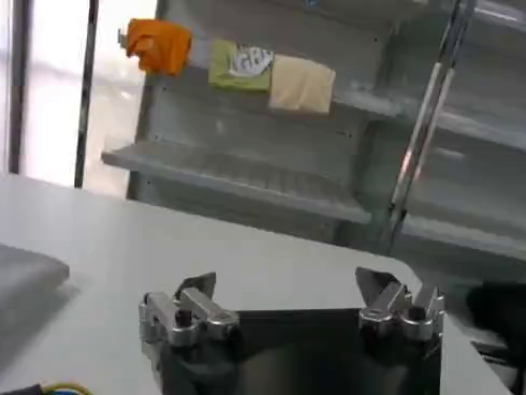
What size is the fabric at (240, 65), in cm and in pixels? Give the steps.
True size ~ 17.8 cm
Edge pixels: (211, 62), (270, 69)
Size in the image = sqrt((270 - 211)**2 + (69 - 62)**2) = 59 px
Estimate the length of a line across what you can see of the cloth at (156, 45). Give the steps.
True size ~ 18.9 cm
Edge pixels: (126, 41), (188, 51)
Size in the image = sqrt((188 - 126)**2 + (51 - 41)**2) = 63 px
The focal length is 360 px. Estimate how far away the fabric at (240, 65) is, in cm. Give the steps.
Depth = focal length * true size / size in the image = 360 * 17.8 / 59 = 108.6 cm
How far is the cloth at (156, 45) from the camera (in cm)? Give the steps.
Depth = focal length * true size / size in the image = 360 * 18.9 / 63 = 108.0 cm
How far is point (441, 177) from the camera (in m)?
1.52
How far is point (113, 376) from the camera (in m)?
0.27
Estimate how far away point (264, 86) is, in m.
1.07
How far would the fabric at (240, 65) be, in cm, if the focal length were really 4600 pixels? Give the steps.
Depth = focal length * true size / size in the image = 4600 * 17.8 / 59 = 1387.8 cm
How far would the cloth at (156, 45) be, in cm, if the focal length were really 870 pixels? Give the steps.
Depth = focal length * true size / size in the image = 870 * 18.9 / 63 = 261.0 cm
